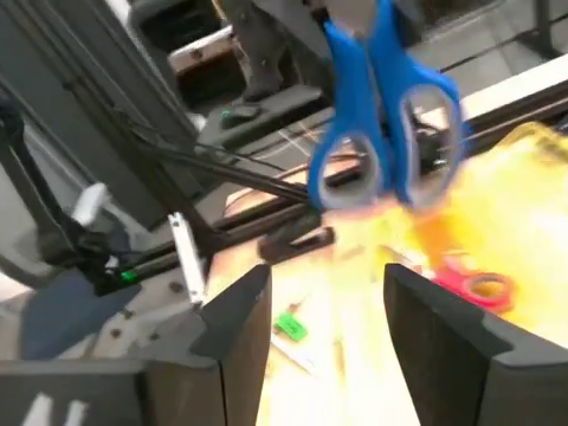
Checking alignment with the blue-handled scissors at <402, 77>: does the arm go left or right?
right
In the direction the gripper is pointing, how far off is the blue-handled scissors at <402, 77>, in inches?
2.6
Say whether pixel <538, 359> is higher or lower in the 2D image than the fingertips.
lower
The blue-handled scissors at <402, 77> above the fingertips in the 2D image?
yes
